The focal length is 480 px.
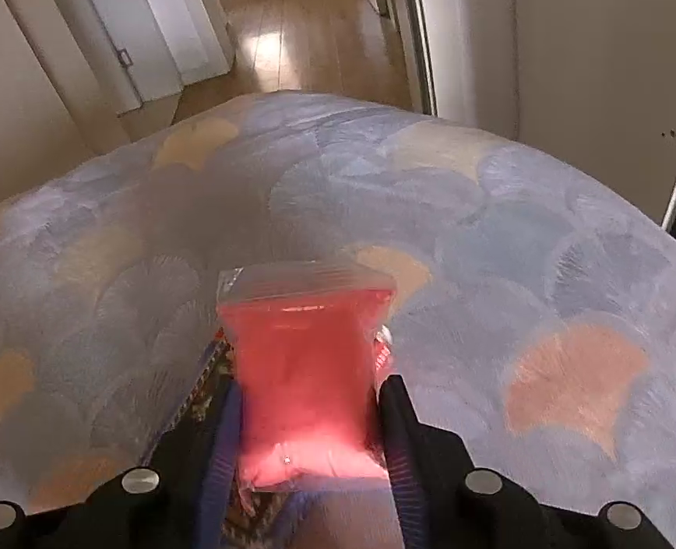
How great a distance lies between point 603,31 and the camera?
0.502 metres

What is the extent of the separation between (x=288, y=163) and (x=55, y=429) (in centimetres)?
17.4

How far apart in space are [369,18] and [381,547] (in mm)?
2396

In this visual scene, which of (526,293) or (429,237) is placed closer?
(526,293)

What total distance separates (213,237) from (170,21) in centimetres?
197.3

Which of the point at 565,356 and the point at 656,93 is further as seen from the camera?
the point at 656,93

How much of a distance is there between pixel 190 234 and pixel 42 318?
9.5cm

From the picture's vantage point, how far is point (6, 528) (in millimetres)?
57

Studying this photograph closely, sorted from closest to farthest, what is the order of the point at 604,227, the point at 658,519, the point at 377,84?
the point at 658,519 < the point at 604,227 < the point at 377,84

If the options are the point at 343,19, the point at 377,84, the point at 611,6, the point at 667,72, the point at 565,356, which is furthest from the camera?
the point at 343,19

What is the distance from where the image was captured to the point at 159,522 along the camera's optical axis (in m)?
0.069

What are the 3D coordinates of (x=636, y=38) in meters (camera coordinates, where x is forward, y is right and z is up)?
(0.428, 0.351, 0.272)

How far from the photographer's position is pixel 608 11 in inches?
18.39

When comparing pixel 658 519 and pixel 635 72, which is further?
pixel 635 72

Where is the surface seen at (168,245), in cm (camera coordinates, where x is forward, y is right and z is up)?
(23.0, -8.4, 1.5)

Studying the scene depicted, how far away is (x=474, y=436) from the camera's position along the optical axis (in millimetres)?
151

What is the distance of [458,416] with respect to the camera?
15.6cm

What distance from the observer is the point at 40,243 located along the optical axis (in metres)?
0.256

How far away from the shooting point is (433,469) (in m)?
0.084

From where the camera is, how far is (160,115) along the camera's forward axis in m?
1.860

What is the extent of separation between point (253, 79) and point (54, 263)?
6.204ft

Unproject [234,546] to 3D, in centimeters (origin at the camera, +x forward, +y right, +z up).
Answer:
(12.8, -3.1, -8.4)

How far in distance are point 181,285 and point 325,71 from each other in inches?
72.62
